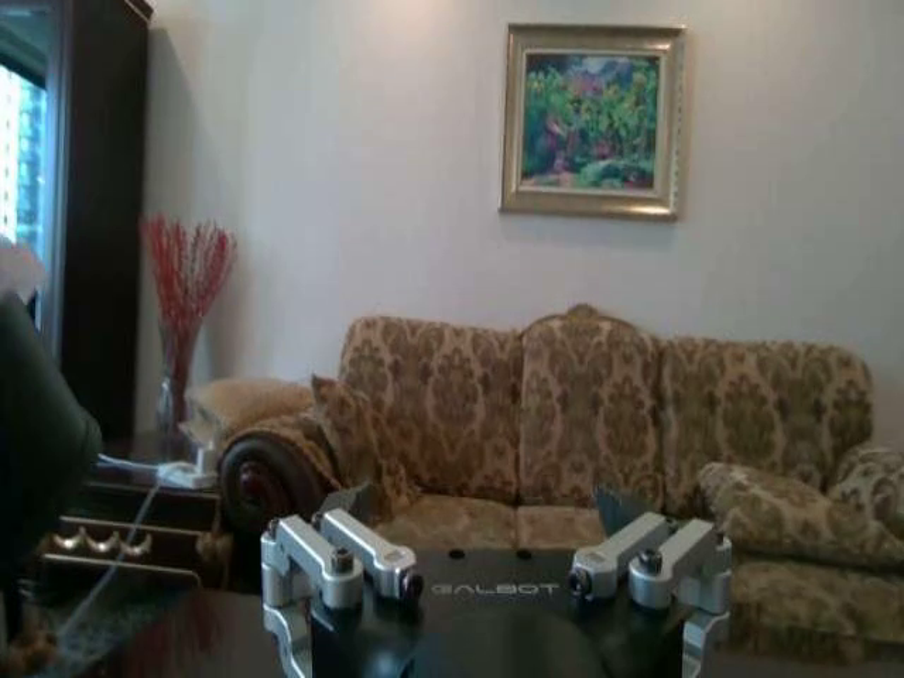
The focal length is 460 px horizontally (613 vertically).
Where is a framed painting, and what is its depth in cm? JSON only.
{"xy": [595, 92], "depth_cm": 207.4}
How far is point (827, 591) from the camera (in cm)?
112.9
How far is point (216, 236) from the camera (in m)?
2.20
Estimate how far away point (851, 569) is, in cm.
120.2
